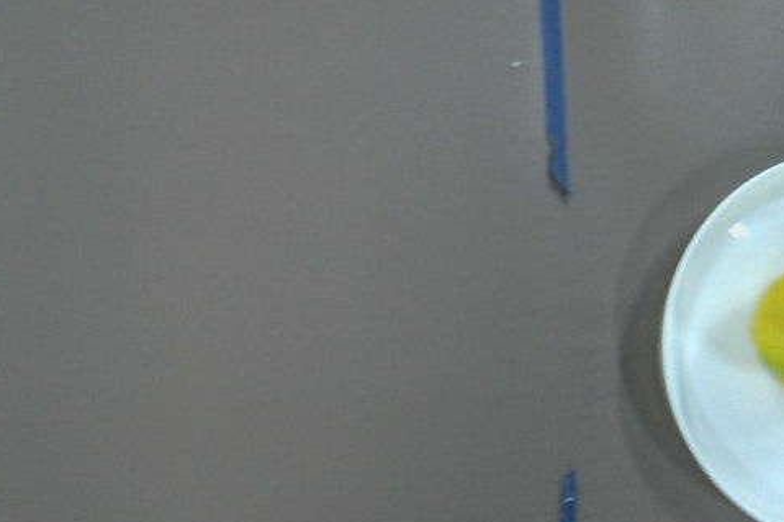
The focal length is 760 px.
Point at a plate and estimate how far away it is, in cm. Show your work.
Pixel: (748, 427)
Opposite edges: (740, 187), (740, 508)
Span in pixels = 508 − 187 = 321 px
Real span ≈ 15.3 cm
Depth = focal length × real span / span in pixels = 760 × 15.3 / 321 = 36.2 cm
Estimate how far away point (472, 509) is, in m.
0.366
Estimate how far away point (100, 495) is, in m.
0.363
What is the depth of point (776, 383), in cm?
36.8
